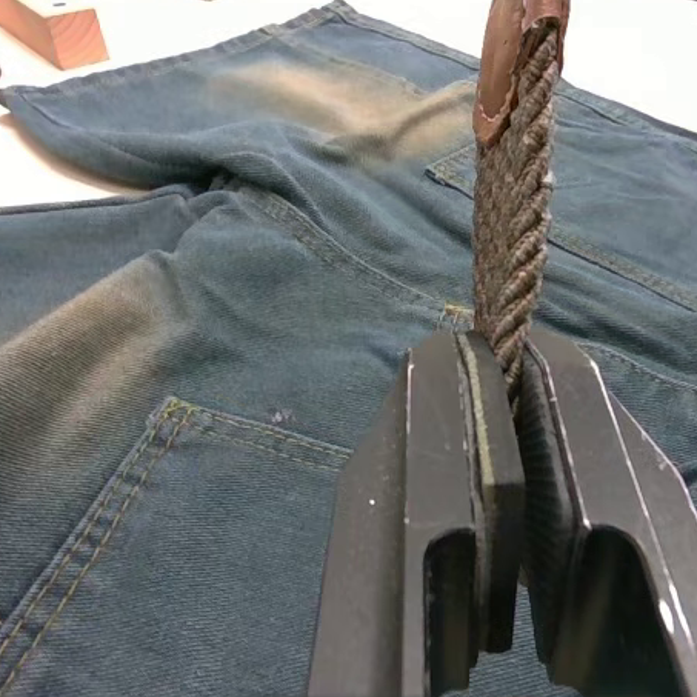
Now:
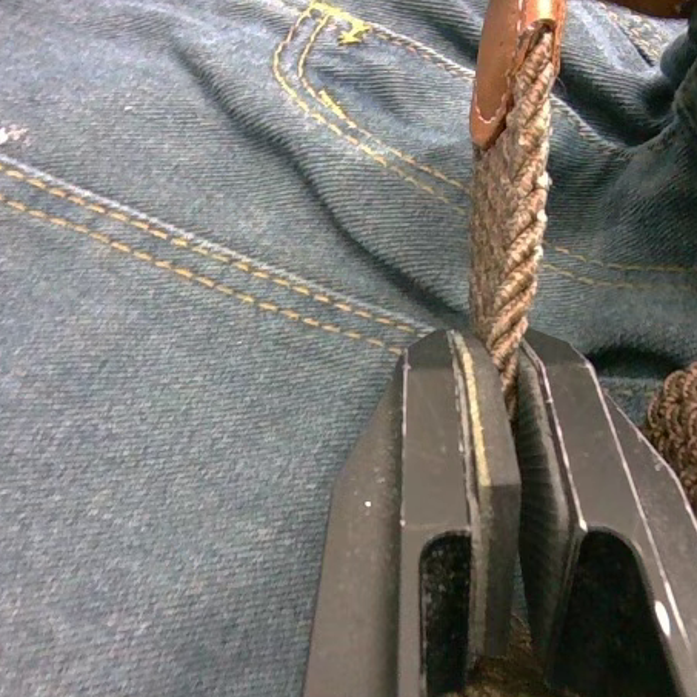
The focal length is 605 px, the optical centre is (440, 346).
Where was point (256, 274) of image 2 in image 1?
hidden
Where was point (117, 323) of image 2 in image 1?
hidden
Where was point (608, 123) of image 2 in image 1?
[646, 357]
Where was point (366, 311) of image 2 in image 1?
hidden
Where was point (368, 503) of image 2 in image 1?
on the gripper
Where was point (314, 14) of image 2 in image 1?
[447, 310]
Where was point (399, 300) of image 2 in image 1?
hidden
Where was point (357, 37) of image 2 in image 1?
hidden
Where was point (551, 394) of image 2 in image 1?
on the gripper
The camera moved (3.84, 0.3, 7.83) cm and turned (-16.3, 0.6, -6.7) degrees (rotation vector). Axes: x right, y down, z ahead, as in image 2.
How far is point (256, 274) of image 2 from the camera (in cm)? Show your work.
In image 1: hidden, so can't triangulate
Estimated depth ≈ 11.7 cm
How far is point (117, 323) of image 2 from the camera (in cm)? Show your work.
In image 1: hidden, so can't triangulate
Estimated depth ≈ 10.8 cm
